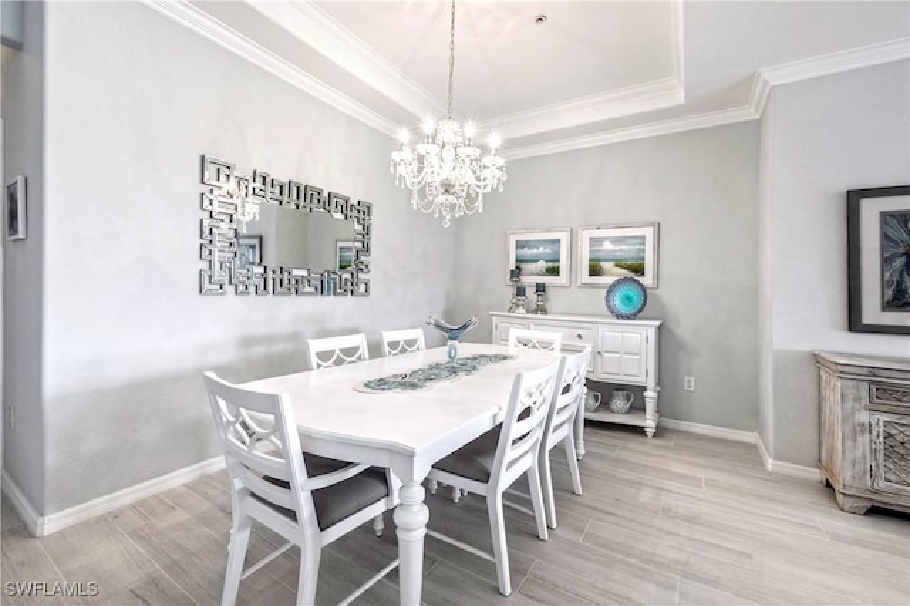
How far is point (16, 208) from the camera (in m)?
2.150
